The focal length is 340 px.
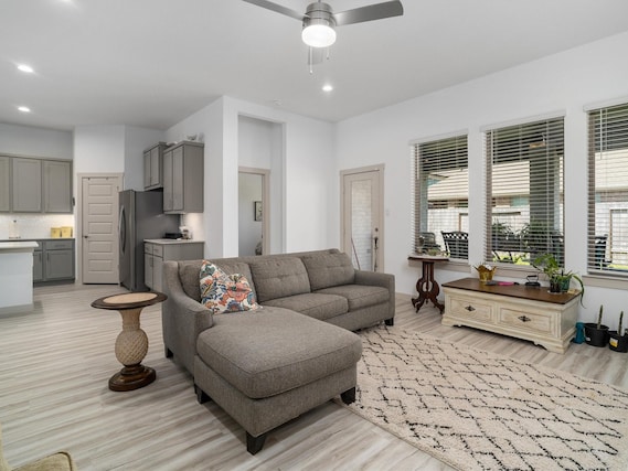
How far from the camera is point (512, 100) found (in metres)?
4.14

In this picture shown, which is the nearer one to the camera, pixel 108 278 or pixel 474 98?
pixel 474 98

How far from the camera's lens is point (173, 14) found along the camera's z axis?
10.4ft

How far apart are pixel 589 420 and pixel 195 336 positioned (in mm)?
2559

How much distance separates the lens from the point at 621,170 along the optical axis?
11.1 ft

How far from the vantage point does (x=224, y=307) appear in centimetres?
273

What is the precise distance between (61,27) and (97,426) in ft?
11.9

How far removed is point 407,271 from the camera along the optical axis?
211 inches

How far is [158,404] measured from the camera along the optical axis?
2351mm

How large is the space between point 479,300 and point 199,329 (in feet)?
9.76

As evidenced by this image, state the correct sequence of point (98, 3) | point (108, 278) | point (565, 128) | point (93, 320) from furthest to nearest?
point (108, 278)
point (93, 320)
point (565, 128)
point (98, 3)

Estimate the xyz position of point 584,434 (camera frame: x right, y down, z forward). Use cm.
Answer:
(157, 115, 192)

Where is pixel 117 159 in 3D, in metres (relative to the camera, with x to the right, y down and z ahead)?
(-3.85, -1.50, 6.86)

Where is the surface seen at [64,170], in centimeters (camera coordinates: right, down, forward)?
(-507, -133, 716)

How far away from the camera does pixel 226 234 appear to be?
5.13m

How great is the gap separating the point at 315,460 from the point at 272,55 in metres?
3.91

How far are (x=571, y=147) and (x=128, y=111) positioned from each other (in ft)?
21.5

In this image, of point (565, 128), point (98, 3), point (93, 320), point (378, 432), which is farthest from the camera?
point (93, 320)

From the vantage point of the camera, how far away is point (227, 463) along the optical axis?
1767 millimetres

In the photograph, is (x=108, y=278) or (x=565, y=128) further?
(x=108, y=278)

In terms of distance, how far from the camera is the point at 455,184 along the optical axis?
4.79 metres

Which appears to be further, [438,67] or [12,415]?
[438,67]

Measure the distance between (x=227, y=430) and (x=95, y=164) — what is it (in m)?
6.64
